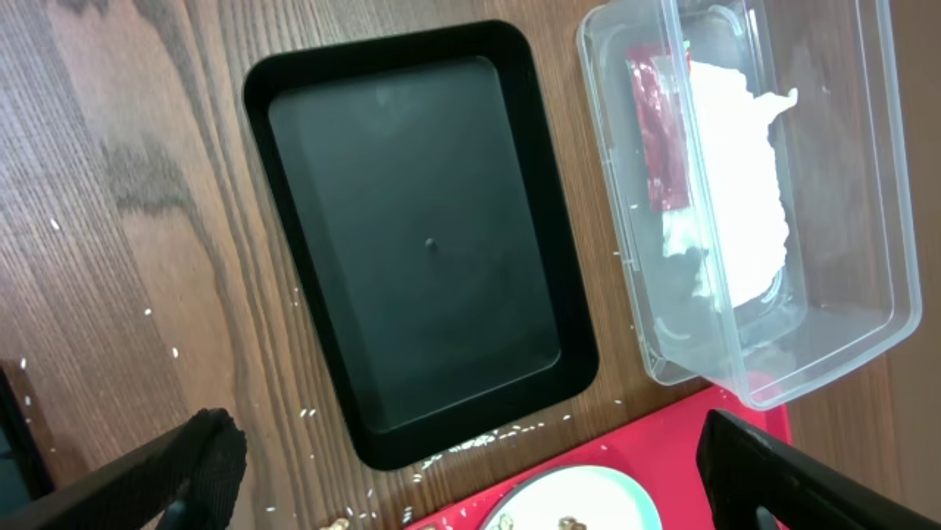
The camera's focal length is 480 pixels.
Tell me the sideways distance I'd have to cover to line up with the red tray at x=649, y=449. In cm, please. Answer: 16.0cm right, more or less.
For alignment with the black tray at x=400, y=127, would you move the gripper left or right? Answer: Left.
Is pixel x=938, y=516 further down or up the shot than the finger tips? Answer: In the shot, pixel x=938, y=516 appears further down.
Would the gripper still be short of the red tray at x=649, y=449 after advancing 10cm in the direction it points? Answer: yes
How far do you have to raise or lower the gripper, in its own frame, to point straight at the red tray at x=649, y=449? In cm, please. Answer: It's 26.3cm down in the gripper's frame.
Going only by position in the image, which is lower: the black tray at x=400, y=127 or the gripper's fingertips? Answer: The gripper's fingertips are lower in the image.
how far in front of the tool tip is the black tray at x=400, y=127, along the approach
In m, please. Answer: Still 0.277m.
